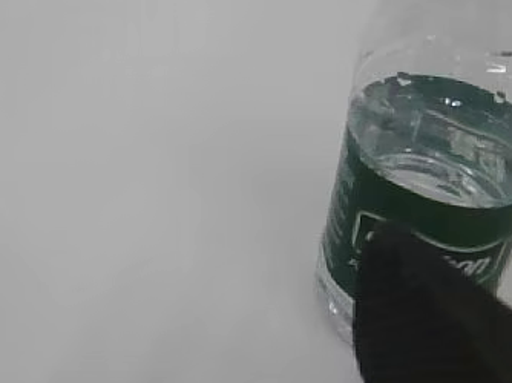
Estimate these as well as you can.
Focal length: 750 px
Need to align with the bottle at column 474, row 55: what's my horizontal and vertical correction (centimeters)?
right by 8.1, then up by 0.2

